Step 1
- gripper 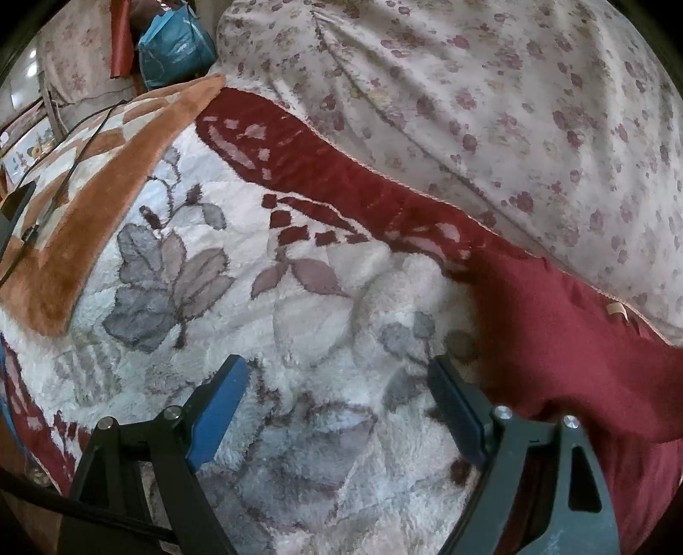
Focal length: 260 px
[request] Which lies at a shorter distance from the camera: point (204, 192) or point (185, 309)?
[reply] The nearer one is point (185, 309).
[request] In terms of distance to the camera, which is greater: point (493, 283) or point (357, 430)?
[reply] Point (493, 283) is farther.
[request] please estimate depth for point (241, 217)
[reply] Close to 244 mm.
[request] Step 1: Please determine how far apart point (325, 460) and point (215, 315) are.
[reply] ~126 mm
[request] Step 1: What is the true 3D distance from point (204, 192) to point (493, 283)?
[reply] Roughly 264 mm.
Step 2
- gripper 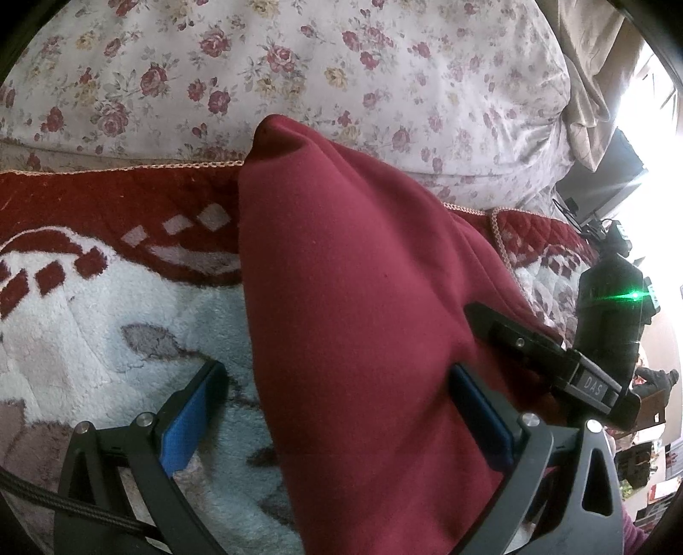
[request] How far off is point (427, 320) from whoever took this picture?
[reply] The depth is 116 mm.
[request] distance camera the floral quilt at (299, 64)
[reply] Maybe 172 mm.
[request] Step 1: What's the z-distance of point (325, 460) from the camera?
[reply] Looks like 102 mm.
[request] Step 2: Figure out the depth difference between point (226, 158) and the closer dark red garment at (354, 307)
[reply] Around 107 mm deeper.
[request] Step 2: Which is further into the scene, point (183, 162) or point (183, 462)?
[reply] It would be point (183, 162).
